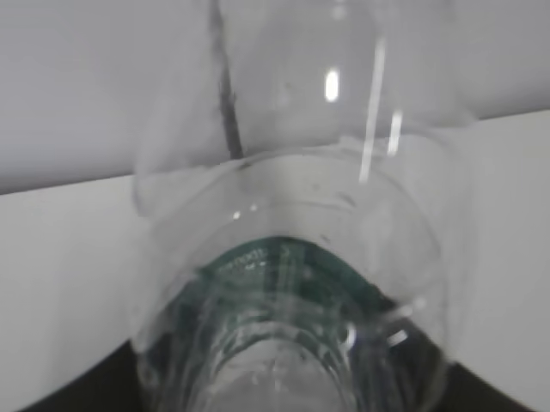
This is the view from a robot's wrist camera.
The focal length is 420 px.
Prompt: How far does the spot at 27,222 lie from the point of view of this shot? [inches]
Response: 9.8

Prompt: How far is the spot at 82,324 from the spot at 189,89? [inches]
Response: 5.2

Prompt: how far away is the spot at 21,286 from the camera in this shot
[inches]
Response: 8.8

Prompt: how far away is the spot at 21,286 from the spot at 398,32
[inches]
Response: 9.5

